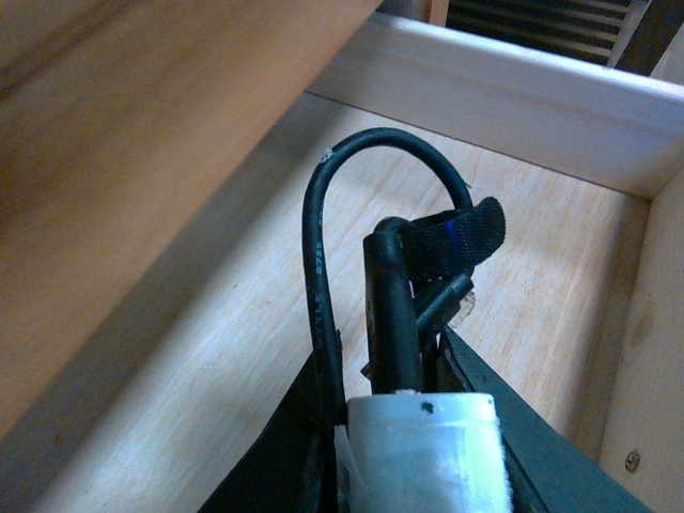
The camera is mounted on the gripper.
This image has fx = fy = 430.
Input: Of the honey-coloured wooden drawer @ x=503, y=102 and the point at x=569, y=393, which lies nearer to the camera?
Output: That would be the point at x=569, y=393.
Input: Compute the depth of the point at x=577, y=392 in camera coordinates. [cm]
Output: The depth is 21.2cm.
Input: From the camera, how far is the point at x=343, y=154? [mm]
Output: Maybe 95mm.
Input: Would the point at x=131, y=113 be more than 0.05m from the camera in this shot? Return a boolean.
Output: True
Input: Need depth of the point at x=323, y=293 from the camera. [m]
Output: About 0.081m from the camera.
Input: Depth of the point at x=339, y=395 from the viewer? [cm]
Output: Approximately 7.4cm.
